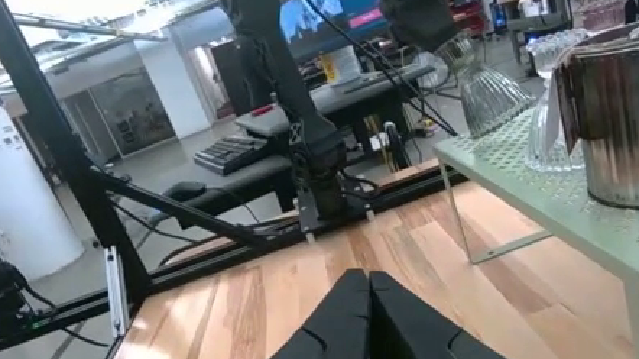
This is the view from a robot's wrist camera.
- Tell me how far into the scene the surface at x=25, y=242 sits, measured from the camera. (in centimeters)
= 361.0
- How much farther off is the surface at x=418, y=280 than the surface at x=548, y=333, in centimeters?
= 15.6
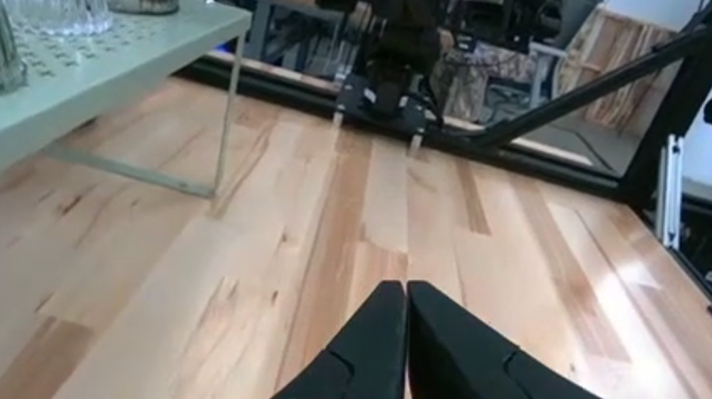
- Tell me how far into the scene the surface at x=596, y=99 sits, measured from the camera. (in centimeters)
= 73.7
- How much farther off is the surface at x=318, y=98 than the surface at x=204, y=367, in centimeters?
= 45.6
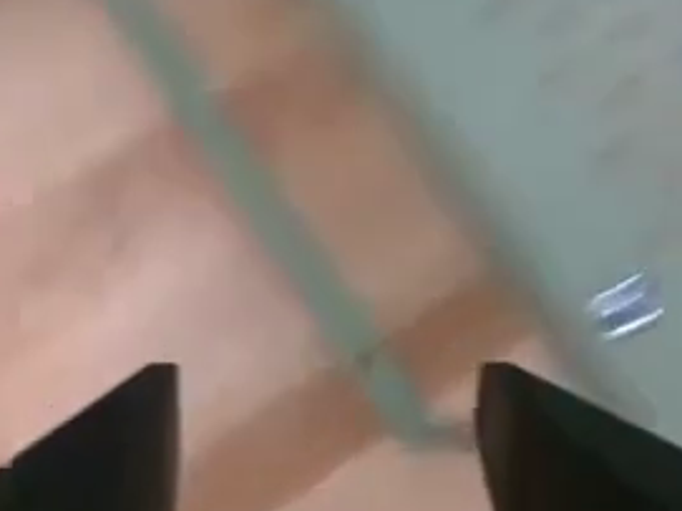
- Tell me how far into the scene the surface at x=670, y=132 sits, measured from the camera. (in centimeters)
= 15.2
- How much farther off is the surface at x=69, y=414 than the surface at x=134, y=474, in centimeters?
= 17.8
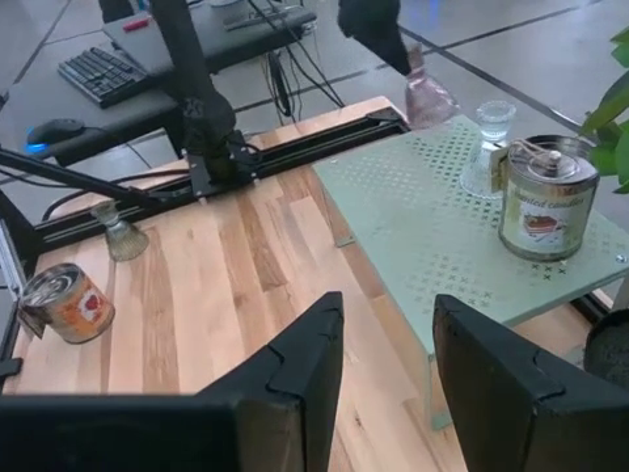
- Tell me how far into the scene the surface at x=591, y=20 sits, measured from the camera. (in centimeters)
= 301.4
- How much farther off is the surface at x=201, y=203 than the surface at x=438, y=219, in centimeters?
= 38.4
